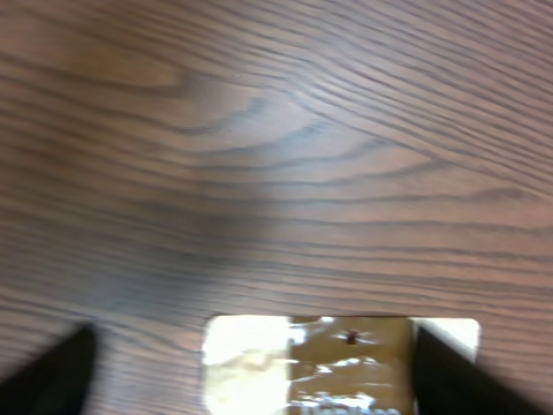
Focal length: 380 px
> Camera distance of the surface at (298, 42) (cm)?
Approximately 16.7 centimetres.
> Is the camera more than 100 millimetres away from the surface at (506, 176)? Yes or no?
yes
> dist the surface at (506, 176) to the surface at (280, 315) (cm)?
About 13.9 centimetres.
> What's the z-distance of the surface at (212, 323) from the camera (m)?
I'd estimate 0.194 metres.
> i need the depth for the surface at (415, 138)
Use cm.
18.9 centimetres, roughly.
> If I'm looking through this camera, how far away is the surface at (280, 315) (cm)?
It's roughly 20.1 centimetres from the lens.
